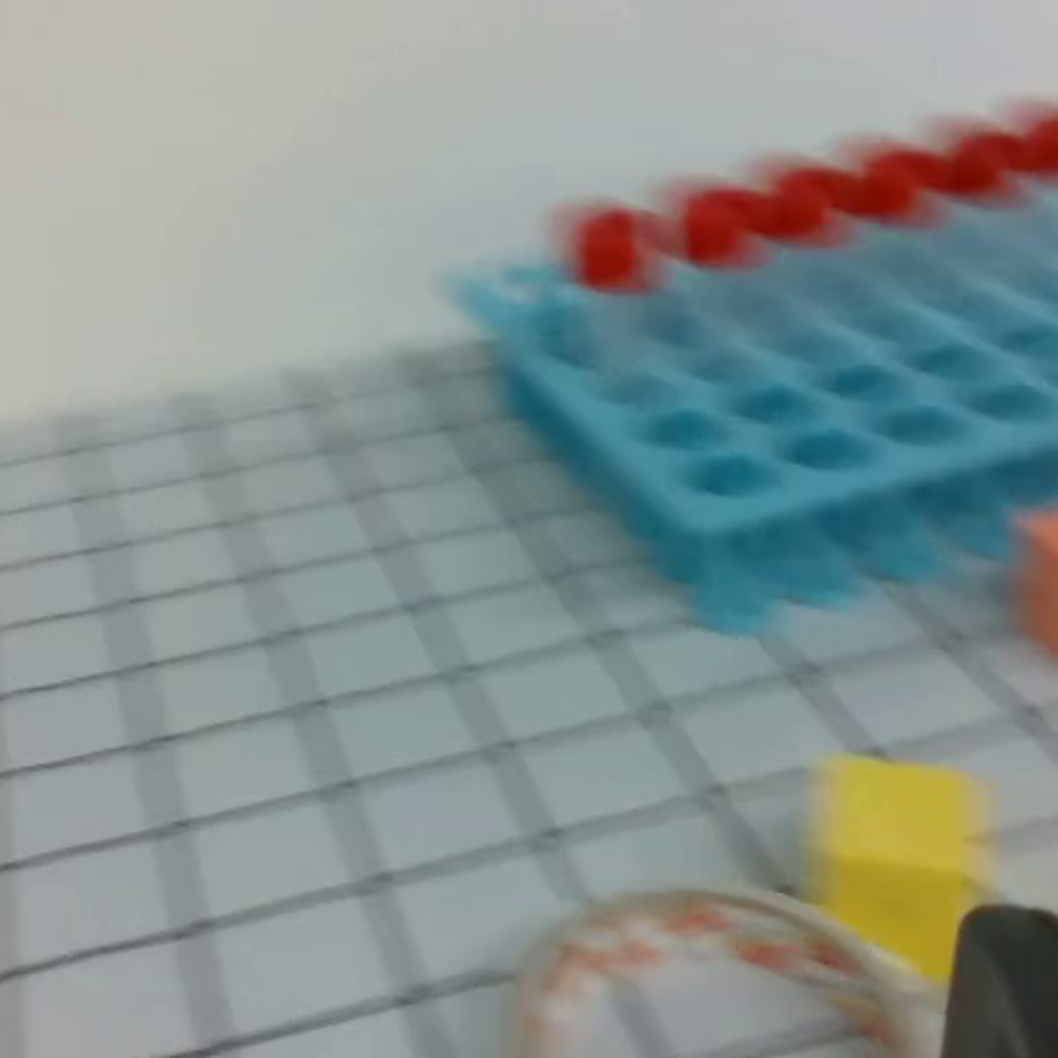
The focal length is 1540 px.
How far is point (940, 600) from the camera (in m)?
0.486
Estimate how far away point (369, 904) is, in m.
0.392
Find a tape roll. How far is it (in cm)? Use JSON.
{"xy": [742, 927], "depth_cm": 36.2}
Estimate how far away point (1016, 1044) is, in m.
0.097
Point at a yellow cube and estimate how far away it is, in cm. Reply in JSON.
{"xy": [899, 830], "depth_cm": 34.9}
